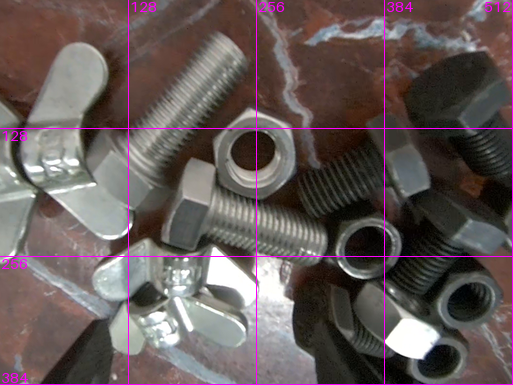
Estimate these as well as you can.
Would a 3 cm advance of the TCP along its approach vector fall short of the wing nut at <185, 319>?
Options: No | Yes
No

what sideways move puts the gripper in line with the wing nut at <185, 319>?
left 0.9 cm

